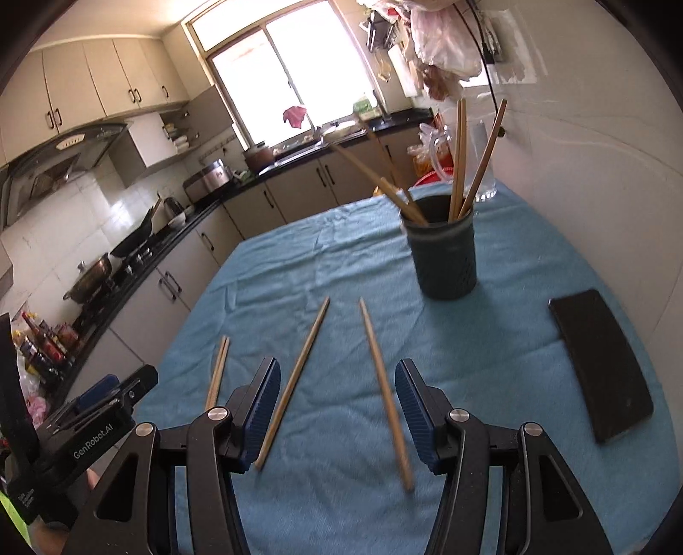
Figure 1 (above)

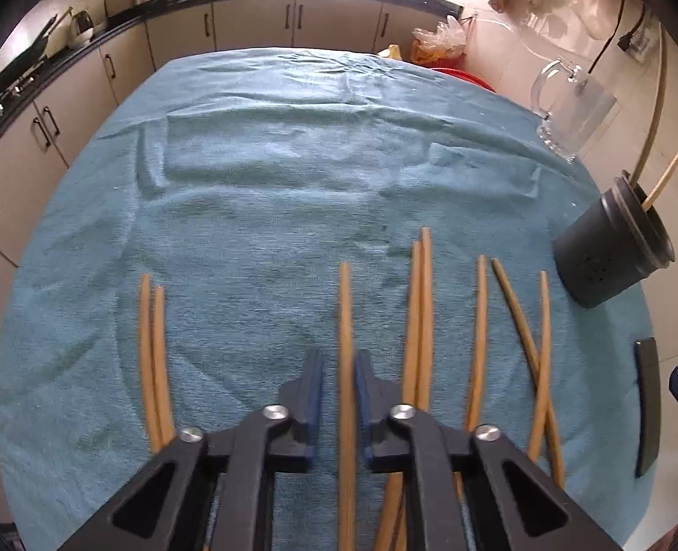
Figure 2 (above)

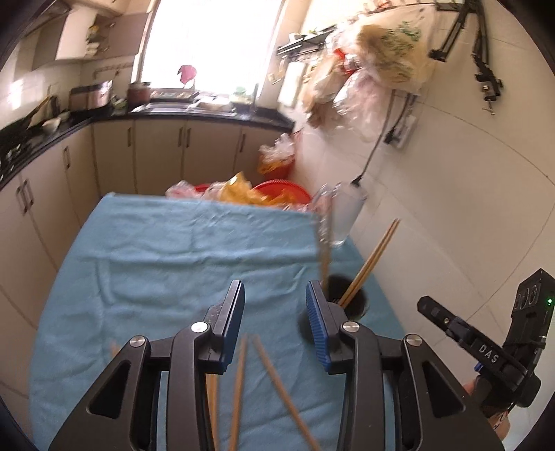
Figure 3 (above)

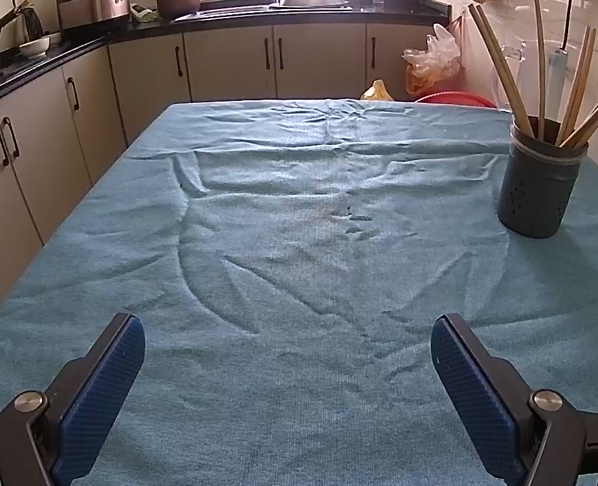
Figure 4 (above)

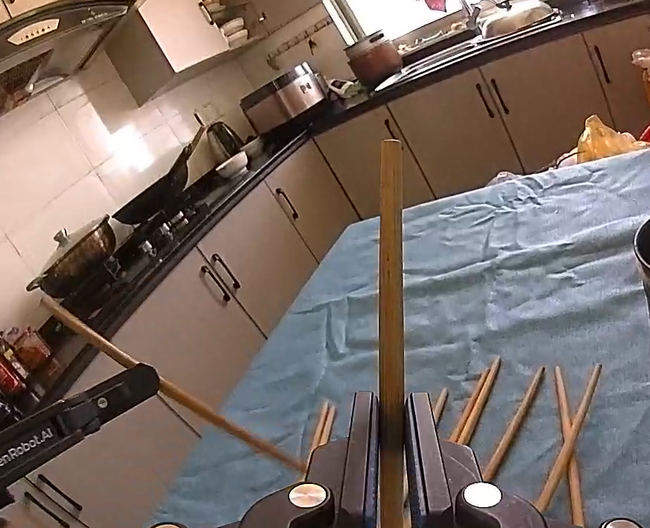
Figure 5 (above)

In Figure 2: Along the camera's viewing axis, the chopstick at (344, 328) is 135 millimetres out.
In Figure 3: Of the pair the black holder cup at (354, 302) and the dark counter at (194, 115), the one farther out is the dark counter.
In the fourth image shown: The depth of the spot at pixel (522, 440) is 62 millimetres.
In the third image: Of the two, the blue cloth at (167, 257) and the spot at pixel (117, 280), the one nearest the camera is the spot at pixel (117, 280).
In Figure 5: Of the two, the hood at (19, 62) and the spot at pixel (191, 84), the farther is the spot at pixel (191, 84).
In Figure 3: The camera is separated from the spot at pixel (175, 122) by 1120 millimetres.
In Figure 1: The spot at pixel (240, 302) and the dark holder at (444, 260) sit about 356 millimetres from each other.
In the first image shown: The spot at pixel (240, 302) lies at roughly 457 millimetres from the camera.
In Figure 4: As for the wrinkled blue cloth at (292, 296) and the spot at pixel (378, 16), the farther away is the spot at pixel (378, 16).
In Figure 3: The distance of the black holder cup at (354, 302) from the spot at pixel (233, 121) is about 1291 millimetres.
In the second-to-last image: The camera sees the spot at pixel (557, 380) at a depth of 222 millimetres.
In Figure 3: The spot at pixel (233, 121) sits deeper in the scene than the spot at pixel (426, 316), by 1067 millimetres.
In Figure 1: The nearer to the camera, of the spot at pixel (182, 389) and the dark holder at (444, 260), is the dark holder at (444, 260).
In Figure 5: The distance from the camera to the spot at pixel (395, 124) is 1617 millimetres.
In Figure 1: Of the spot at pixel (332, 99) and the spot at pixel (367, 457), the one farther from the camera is the spot at pixel (332, 99).
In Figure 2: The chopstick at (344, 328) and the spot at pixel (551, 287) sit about 171 millimetres from each other.
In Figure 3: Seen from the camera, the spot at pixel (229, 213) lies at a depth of 532 millimetres.
